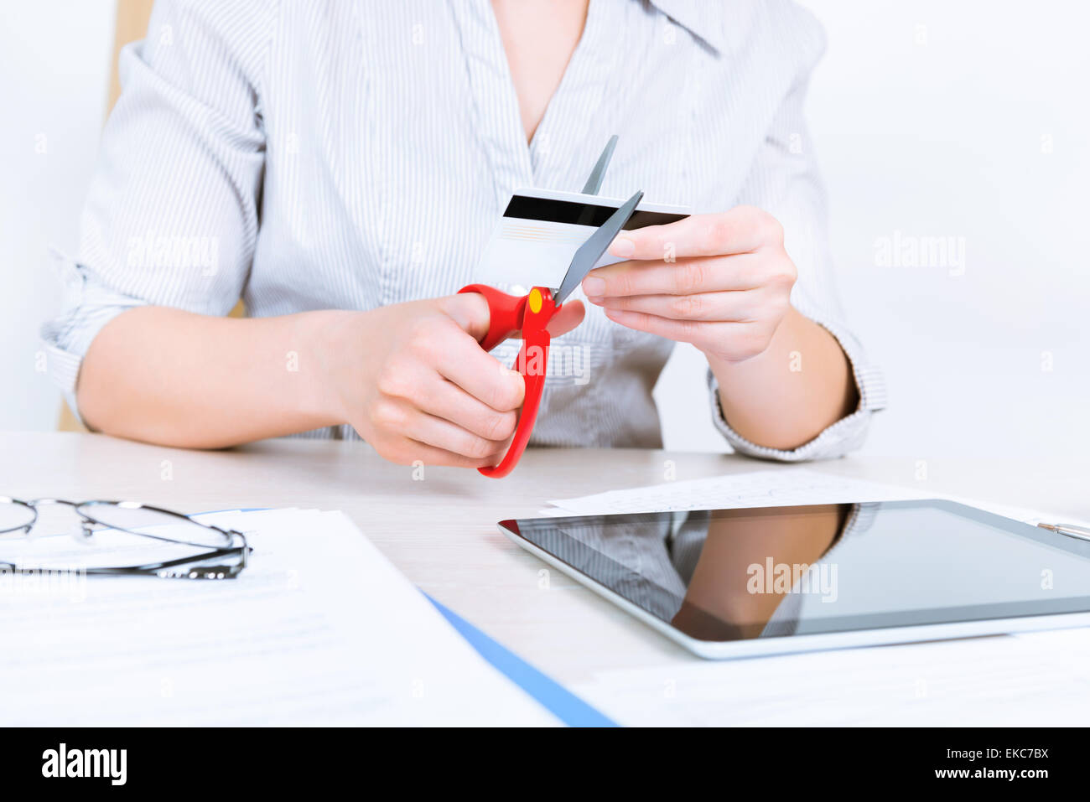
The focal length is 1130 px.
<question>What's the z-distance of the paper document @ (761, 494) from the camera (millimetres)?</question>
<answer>Somewhere near 516mm.</answer>
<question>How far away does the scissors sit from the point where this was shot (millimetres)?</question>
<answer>Somewhere near 459mm.</answer>
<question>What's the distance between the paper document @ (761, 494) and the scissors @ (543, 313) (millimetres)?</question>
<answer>Around 139mm, point to point.</answer>
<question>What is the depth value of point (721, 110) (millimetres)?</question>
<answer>About 702mm.</answer>
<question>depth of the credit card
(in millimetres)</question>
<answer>Somewhere near 420mm.</answer>
